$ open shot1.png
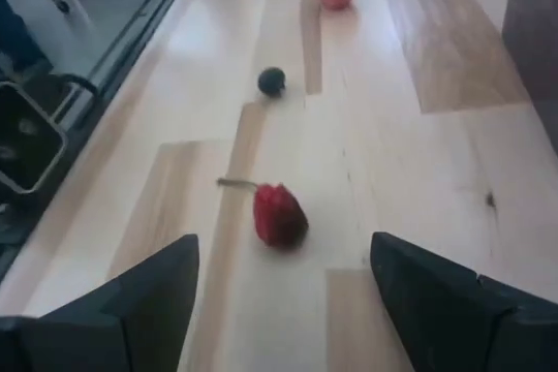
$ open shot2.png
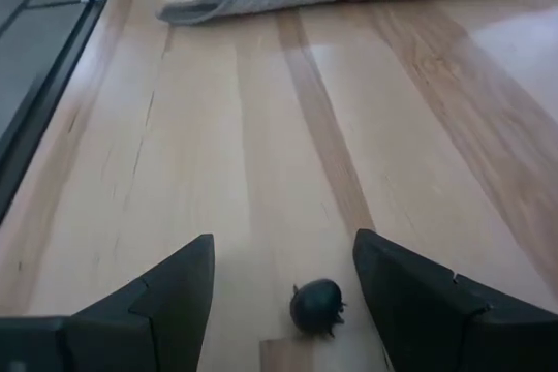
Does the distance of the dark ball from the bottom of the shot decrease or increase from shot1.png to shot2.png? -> decrease
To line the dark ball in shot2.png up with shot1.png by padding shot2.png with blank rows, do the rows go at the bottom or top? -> bottom
